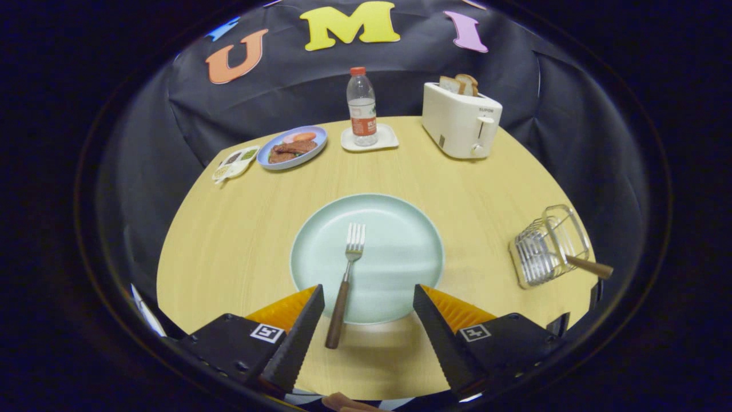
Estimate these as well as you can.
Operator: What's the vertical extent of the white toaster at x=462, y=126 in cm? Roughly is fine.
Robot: About 17 cm.
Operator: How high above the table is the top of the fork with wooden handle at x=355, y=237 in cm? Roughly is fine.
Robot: About 6 cm.
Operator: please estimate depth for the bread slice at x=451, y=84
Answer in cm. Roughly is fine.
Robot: About 29 cm.
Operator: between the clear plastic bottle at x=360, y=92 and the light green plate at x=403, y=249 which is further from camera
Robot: The clear plastic bottle.
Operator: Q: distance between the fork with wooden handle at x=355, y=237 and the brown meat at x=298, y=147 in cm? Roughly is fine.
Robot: About 32 cm.
